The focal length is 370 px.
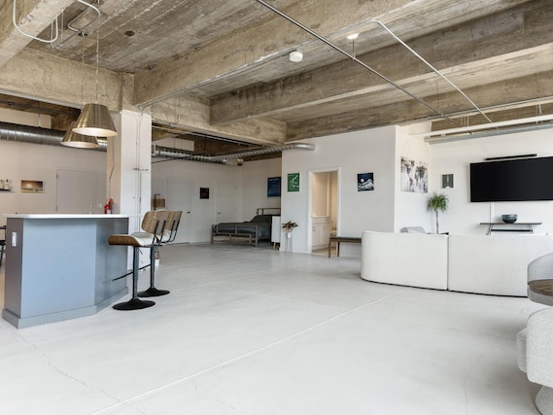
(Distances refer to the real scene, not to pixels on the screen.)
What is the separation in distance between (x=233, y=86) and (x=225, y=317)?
16.0 ft

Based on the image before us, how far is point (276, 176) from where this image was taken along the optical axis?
12.6 m

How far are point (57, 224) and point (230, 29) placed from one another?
3100mm

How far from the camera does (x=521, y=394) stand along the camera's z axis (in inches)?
80.0

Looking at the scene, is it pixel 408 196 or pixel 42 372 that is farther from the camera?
pixel 408 196

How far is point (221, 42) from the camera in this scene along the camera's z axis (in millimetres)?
4980

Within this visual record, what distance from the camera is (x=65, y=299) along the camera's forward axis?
3539 millimetres

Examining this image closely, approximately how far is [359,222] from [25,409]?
733 cm

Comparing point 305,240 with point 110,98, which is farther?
point 305,240

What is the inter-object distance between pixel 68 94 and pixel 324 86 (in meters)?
4.08

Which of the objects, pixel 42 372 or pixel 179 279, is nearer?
pixel 42 372

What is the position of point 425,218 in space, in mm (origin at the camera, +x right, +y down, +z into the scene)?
(3689, 264, 8977)

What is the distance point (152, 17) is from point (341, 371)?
4.41 m

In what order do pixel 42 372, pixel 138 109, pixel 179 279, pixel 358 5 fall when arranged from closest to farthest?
pixel 42 372 < pixel 358 5 < pixel 179 279 < pixel 138 109

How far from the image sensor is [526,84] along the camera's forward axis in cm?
603

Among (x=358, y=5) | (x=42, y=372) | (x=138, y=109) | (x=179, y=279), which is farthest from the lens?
(x=138, y=109)

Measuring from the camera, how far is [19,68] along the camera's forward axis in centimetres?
543

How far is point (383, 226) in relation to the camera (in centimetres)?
798

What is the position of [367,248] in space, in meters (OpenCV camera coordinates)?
(1.41, 0.63, 5.60)

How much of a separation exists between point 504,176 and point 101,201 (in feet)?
32.9

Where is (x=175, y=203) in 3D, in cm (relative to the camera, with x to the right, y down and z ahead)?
(-325, -13, 1190)

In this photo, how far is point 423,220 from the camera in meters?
8.90

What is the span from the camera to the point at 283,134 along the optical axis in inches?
386
